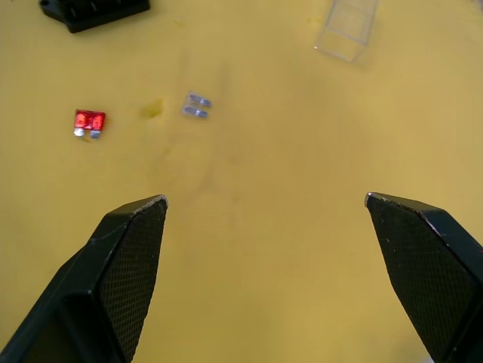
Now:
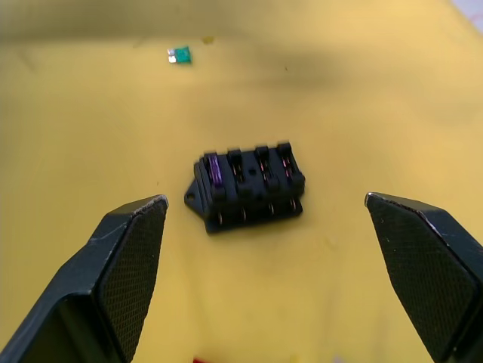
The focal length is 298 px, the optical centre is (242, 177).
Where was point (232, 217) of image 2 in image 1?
[77, 17]
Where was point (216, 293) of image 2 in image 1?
[72, 72]
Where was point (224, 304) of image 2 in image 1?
[81, 78]
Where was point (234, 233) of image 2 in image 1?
[82, 31]
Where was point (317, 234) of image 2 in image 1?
[155, 20]
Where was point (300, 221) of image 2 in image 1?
[140, 14]
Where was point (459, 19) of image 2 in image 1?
out of view
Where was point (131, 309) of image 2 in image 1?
on the gripper
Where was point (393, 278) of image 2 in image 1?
on the gripper
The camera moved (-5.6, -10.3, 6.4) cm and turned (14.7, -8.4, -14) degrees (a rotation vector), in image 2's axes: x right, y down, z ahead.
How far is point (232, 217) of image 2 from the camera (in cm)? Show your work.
In image 1: (77, 17)
Lens distortion: small
Corrected for the turn = (77, 17) rotated by (-14.7, 8.4, 14) degrees = (171, 87)
Parallax in y = 87 - 217 = -130 px
Pixels from centre = 87 - 177 = -90 px
Depth = (focal length · move down - pixels from centre · move ahead) / parallax = (298 · (-10.3) - (-90) · 6.4) / (-130) = (-3069.4 - (-576)) / (-130) = -2493.4 / (-130) = 19.2 cm
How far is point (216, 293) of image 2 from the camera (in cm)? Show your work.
In image 1: (72, 72)
Lens distortion: small
Corrected for the turn = (72, 72) rotated by (-14.7, 8.4, 14) degrees = (152, 128)
Parallax in y = 128 - 293 = -165 px
Pixels from centre = 128 - 177 = -49 px
Depth = (focal length · move down - pixels from centre · move ahead) / parallax = (298 · (-10.3) - (-49) · 6.4) / (-165) = (-3069.4 - (-313.6)) / (-165) = -2755.8 / (-165) = 16.7 cm
